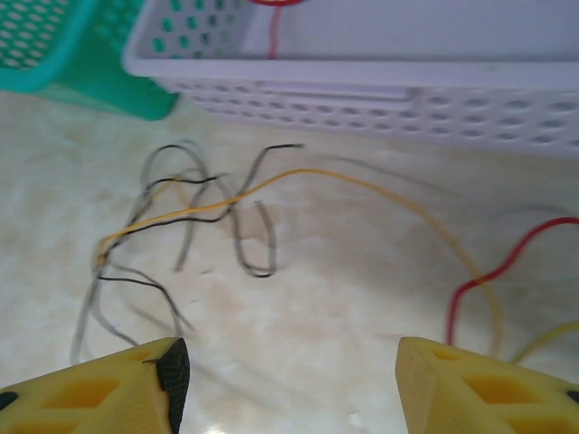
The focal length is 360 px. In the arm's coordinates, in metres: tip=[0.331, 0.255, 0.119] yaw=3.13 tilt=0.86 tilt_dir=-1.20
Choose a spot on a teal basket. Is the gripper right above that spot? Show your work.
Teal basket: at (61, 45)
Where the gripper would land: (371, 348)
Error right in the picture ≈ -0.128 m
Error up in the picture ≈ 0.151 m
Picture right, in the arm's axes = (cos(yaw), sin(yaw)) = (cos(3.13), sin(3.13)) = (-1.000, 0.012)
Picture up, in the arm's axes = (-sin(yaw), cos(yaw)) = (-0.012, -1.000)
Move = error right × picture right + error up × picture up = -0.128 × (-1.000, 0.012) + 0.151 × (-0.012, -1.000) = (0.126, -0.153) m
New position = tip + move = (0.331, 0.255) + (0.126, -0.153) = (0.457, 0.102) m
Length of the move = √(0.126² + (-0.153)²) = 0.198 m
Lined up (within 0.02 m)? 0.198 ≥ 0.02, so no
